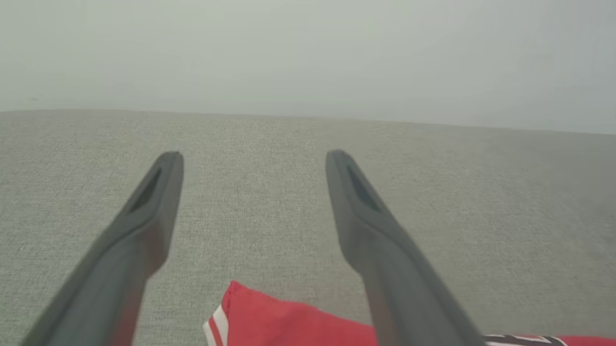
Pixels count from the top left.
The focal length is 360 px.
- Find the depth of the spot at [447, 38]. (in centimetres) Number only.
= 62.4
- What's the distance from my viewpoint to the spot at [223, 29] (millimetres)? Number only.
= 563
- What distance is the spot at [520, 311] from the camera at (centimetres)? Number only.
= 27.4
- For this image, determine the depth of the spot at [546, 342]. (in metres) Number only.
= 0.248
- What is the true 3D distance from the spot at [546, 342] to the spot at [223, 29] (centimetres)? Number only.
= 54.3
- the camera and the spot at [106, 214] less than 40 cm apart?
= Yes.
